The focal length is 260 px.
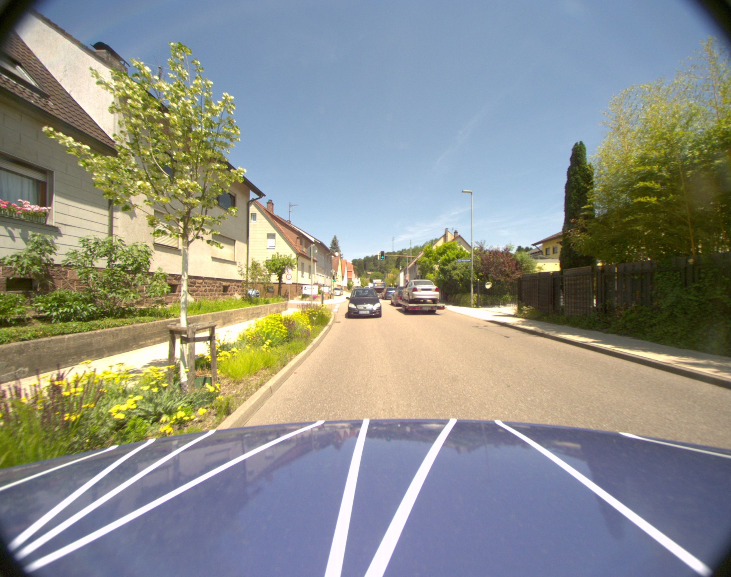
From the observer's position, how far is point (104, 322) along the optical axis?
21.5ft

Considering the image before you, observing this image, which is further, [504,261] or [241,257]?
[504,261]

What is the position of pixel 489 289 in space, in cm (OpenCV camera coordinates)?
(807, -10, 1694)

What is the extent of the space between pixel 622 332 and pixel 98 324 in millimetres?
13744

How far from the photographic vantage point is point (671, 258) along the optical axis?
247 inches

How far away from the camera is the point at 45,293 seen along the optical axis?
6376 millimetres

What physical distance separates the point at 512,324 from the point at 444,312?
3520 millimetres

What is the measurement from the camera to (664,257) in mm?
6348

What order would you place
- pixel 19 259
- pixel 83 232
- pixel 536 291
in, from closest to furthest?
pixel 19 259
pixel 83 232
pixel 536 291

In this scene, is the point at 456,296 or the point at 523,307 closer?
the point at 523,307

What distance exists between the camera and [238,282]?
15.3 m

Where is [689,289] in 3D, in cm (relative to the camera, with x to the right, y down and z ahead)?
(705, -4, 561)

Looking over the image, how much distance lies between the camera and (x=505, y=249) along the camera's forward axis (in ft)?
58.3

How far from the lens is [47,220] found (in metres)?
6.43

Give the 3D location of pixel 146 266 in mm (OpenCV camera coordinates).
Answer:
(-6322, -721, 7370)

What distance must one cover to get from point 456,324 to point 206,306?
1014 centimetres

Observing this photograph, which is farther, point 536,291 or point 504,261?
point 504,261

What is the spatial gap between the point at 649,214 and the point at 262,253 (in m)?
27.0

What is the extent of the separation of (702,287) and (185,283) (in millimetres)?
15975

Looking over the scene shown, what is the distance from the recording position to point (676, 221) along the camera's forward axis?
5787mm

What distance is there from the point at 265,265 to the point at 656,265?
23.4 m

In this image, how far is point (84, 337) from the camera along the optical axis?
16.3ft

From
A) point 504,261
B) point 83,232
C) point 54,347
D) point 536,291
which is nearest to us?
point 54,347
